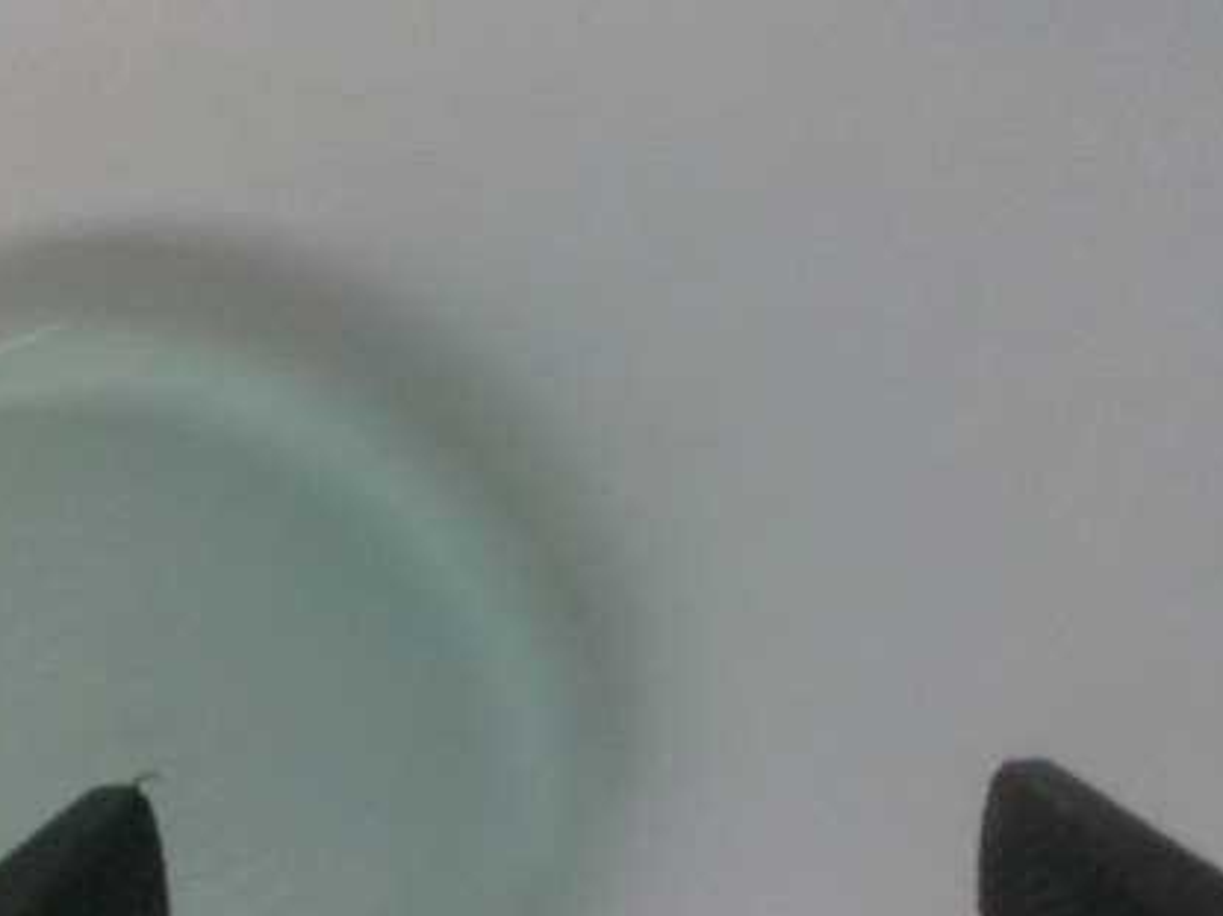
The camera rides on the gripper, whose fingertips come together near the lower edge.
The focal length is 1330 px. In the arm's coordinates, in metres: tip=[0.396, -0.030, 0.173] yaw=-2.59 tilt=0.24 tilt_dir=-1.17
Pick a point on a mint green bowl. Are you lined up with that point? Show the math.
Mint green bowl: at (89, 561)
Spot straight below the gripper: (526, 583)
Error right in the picture ≈ -0.090 m
Error up in the picture ≈ 0.007 m
Picture right, in the arm's axes = (cos(yaw), sin(yaw)) = (cos(-2.59), sin(-2.59)) = (-0.852, -0.524)
Picture up, in the arm's axes = (-sin(yaw), cos(yaw)) = (0.524, -0.852)
Move = error right · picture right + error up · picture up = -0.090 · (-0.852, -0.524) + 0.007 · (0.524, -0.852) = (0.080, 0.041) m
Target = tip + move = (0.396, -0.030) + (0.080, 0.041) = (0.476, 0.011) m
Length of the move = √(0.080² + 0.041²) = 0.090 m
Lined up (within 0.02 m)? 0.090 ≥ 0.02, so no
